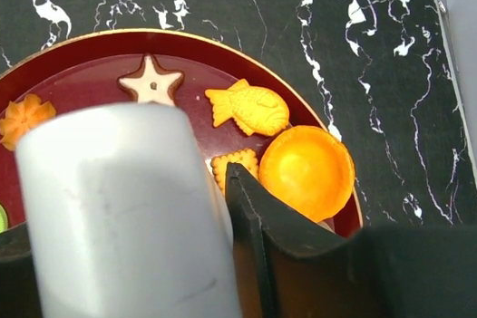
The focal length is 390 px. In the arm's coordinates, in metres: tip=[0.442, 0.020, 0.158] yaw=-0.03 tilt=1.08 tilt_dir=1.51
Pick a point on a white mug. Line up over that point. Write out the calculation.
White mug: at (128, 216)
Going straight down, the gripper lands at: (176, 170)
Offset right in the image ≈ -0.011 m
Offset up in the image ≈ -0.015 m
Image right, in the arm's axes = (cos(yaw), sin(yaw)) = (cos(-0.03), sin(-0.03)) = (1.000, -0.030)
Image up, in the arm's axes = (-sin(yaw), cos(yaw)) = (0.030, 1.000)
Move = offset right × image right + offset up × image up = -0.011 × (1.000, -0.030) + (-0.015) × (0.030, 1.000) = (-0.011, -0.015) m
New position = tip + move = (0.442, 0.020) + (-0.011, -0.015) = (0.431, 0.005) m
Distance to move = √((-0.011)² + (-0.015)²) = 0.019 m
Lined up already (within 0.02 m)? 0.019 < 0.02, so yes
